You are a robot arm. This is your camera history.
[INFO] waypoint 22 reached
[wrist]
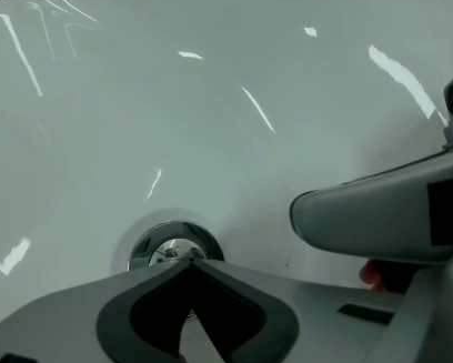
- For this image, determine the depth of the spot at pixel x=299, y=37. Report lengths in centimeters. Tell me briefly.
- Estimated at 15.5 centimeters.
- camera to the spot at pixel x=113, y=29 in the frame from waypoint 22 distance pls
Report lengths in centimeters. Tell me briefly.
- About 10.9 centimeters from the camera.
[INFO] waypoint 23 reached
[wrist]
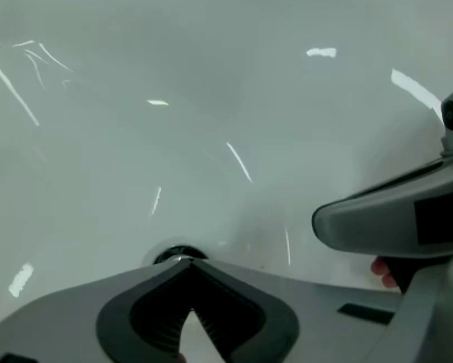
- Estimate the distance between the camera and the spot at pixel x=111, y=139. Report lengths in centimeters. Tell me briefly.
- 15.3 centimeters or so.
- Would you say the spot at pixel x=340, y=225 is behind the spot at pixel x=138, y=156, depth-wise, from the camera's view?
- no
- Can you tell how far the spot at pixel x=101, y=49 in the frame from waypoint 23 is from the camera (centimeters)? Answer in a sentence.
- The spot at pixel x=101, y=49 in the frame from waypoint 23 sits about 15.3 centimeters away.
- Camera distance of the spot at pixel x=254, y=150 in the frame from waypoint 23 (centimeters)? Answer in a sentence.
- It's roughly 19.2 centimeters from the lens.
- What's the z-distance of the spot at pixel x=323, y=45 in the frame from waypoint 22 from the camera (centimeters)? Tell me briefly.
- About 16.2 centimeters from the camera.
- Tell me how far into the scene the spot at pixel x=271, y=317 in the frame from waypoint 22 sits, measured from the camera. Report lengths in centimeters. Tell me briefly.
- About 5.4 centimeters.
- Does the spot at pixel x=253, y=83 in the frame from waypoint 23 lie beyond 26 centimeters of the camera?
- no
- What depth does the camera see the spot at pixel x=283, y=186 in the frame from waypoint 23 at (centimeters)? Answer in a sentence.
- I'd say 19.7 centimeters.
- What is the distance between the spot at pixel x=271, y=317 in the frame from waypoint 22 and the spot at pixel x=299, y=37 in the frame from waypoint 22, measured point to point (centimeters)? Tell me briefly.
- Just about 24.6 centimeters.
